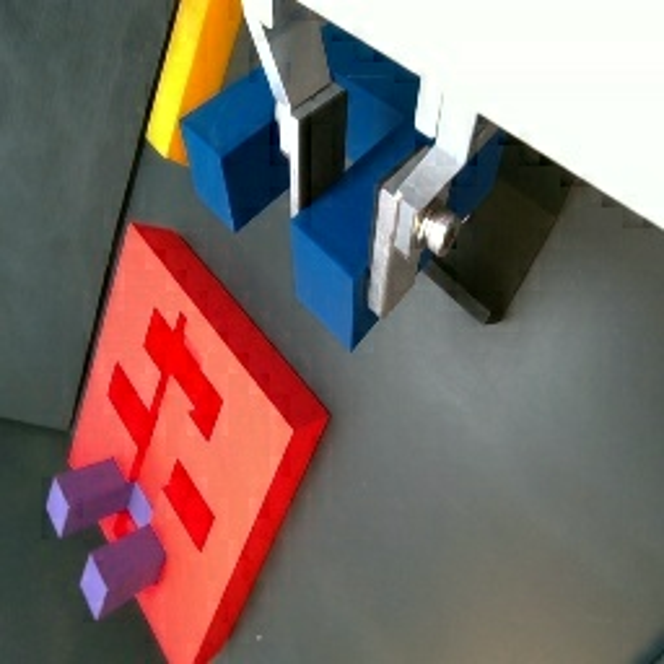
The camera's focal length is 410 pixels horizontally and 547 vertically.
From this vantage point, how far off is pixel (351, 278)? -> 137 millimetres
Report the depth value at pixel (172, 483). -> 380 millimetres
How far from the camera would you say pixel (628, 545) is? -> 229 millimetres
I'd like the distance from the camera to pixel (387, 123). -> 190 millimetres
